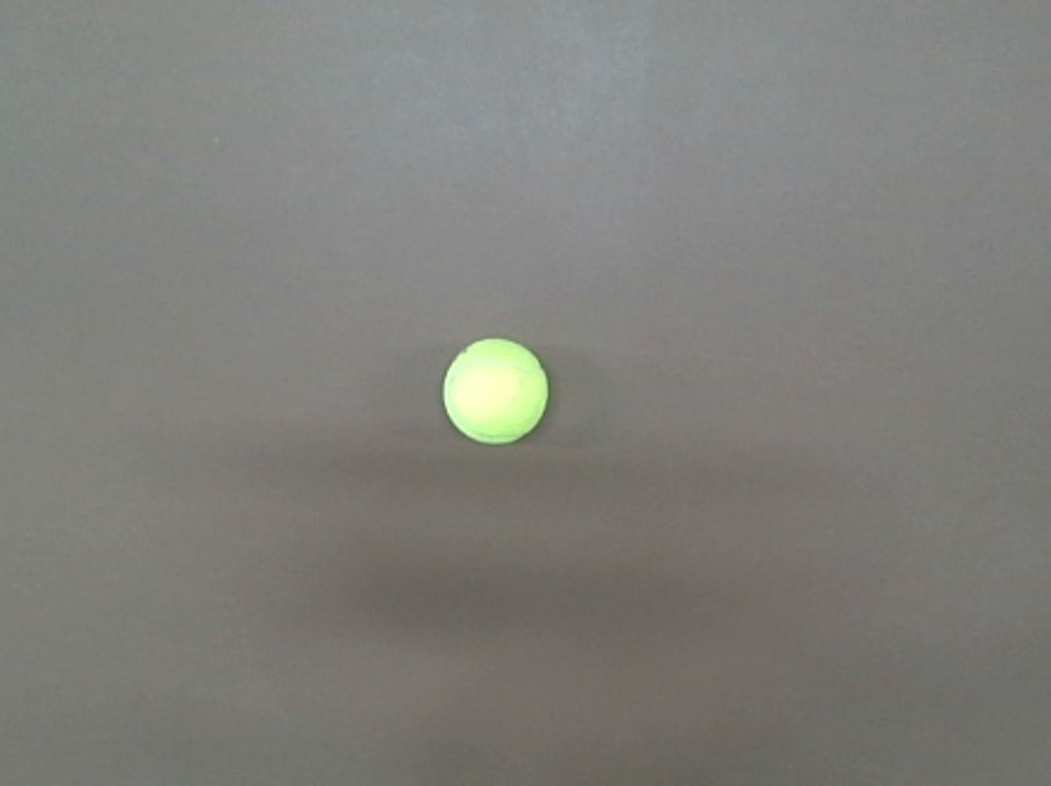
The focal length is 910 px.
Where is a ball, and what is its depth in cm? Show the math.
Position in the image: (497, 394)
Endpoints: (496, 338), (496, 445)
Size in pixels = 445 − 338 = 107 px
Physical size ≈ 6.7 cm
Distance from the camera = focal length × physical size / size in pixels = 910 × 6.7 / 107 = 57.0 cm
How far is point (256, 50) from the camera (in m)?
0.547
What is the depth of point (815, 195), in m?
0.562
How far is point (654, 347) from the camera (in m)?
0.590
